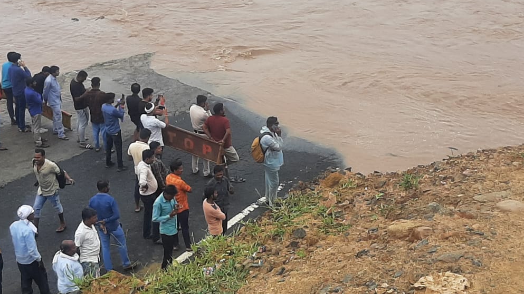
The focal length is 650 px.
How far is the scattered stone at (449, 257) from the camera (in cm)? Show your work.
Edge pixels: (436, 260), (463, 254)
Physical size ≈ 29.2 cm
Size in pixels = √((463 − 436)² + (260 − 254)²) = 28 px
Depth = focal length × physical size / size in pixels = 650 × 29.2 / 28 = 677.9 cm
